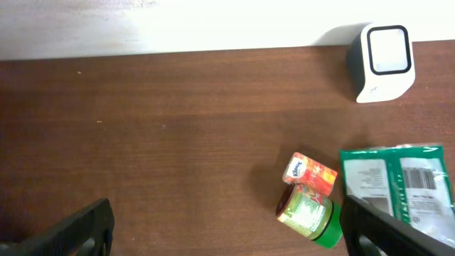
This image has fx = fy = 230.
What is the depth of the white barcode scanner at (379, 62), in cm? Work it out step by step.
True size ≈ 14.2 cm
Edges: (375, 23), (384, 100)
Size in the image = sqrt((384 - 375)^2 + (100 - 23)^2) = 78 px
Distance from the camera = focal length * true size / size in the image = 230 * 14.2 / 78 = 41.9 cm
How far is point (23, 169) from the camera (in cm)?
41.3
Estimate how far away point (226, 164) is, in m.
0.41
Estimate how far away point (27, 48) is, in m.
0.47
